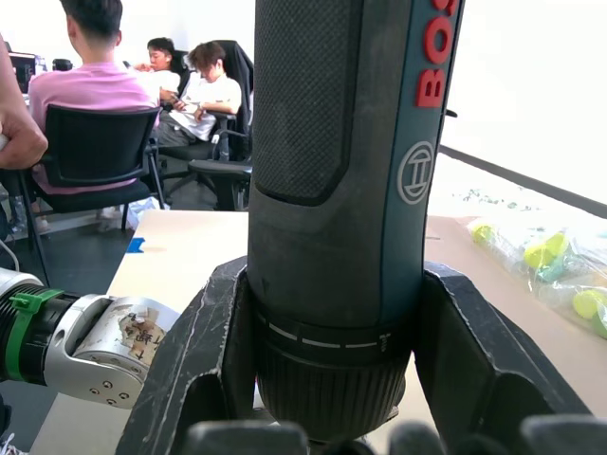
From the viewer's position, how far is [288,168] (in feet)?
0.208

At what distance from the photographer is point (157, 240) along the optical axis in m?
0.511

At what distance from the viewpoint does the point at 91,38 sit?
1.268 metres

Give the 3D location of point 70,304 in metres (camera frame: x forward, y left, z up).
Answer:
(0.215, 0.137, -0.046)

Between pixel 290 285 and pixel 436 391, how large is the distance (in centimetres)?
3.5

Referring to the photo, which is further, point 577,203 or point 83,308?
point 577,203

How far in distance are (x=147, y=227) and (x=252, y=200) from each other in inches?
20.47

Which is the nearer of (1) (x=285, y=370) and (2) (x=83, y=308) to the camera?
(1) (x=285, y=370)

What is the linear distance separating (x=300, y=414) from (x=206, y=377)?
33mm

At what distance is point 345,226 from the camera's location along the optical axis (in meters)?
0.062

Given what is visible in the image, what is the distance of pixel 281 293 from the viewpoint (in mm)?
70

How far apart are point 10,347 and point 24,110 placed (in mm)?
539

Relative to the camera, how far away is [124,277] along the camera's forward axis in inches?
16.60

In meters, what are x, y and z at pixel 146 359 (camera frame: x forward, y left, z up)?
(0.208, 0.089, -0.076)

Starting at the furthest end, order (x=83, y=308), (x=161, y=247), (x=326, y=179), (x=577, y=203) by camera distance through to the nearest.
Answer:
(x=577, y=203), (x=161, y=247), (x=83, y=308), (x=326, y=179)

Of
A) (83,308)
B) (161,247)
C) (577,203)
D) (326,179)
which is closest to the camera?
(326,179)

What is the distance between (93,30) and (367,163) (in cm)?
154.1

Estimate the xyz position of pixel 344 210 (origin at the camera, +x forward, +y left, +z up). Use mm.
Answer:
(62, -7, 2)

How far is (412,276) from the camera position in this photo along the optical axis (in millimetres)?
71

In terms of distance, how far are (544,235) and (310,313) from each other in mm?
584

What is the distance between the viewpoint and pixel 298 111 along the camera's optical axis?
60 mm

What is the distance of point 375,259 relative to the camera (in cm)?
6.5

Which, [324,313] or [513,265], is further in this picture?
[513,265]
